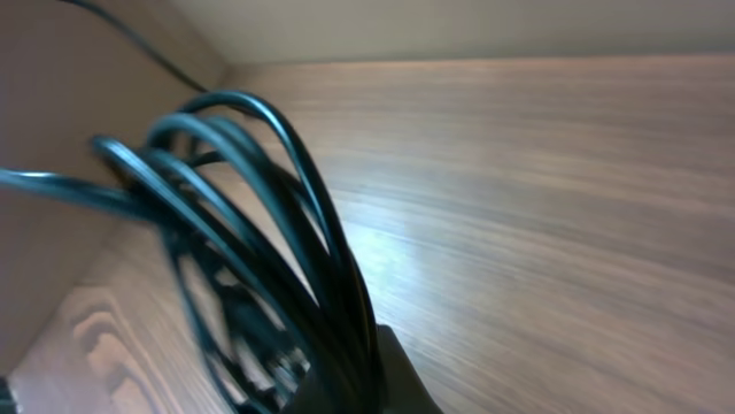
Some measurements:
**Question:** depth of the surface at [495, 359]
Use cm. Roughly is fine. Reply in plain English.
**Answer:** 33 centimeters, roughly.

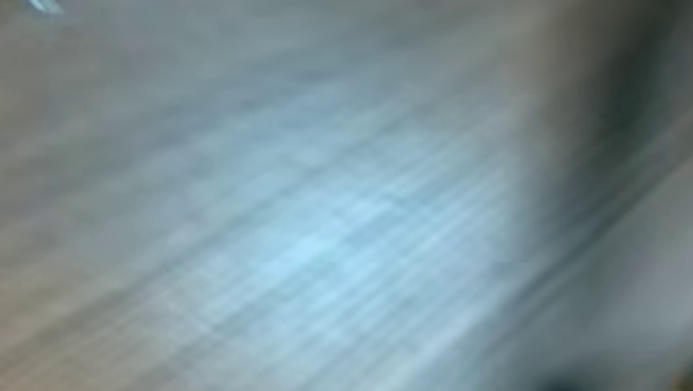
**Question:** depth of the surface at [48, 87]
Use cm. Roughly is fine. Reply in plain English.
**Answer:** 23 centimeters, roughly.

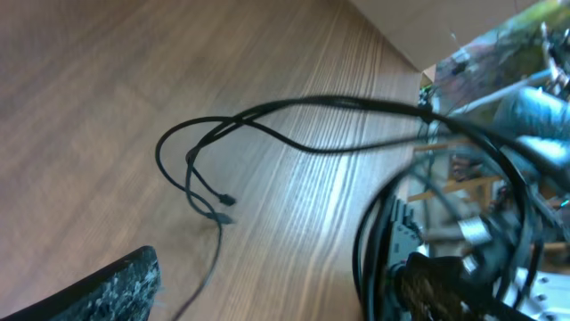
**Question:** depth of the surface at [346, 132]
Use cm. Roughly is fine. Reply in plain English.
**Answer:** 52 centimeters, roughly.

